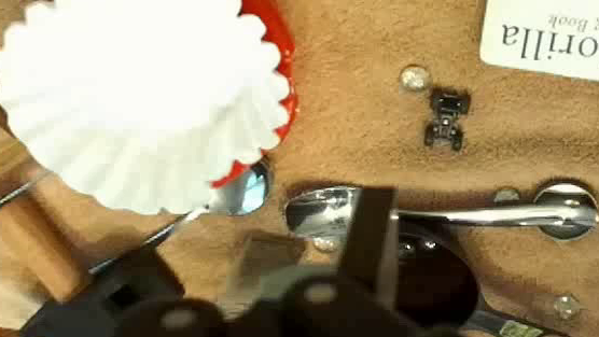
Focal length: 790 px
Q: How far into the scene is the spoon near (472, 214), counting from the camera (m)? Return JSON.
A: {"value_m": 0.51}
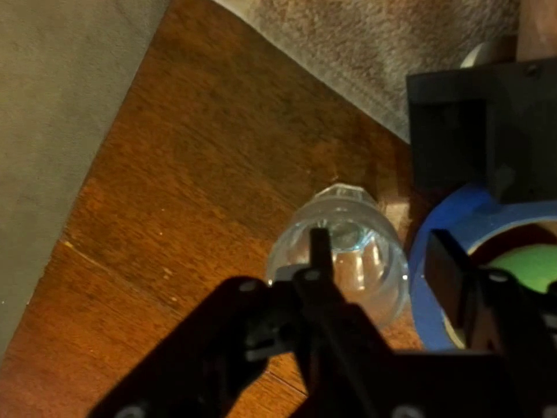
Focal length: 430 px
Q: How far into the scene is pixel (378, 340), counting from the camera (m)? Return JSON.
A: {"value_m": 0.09}
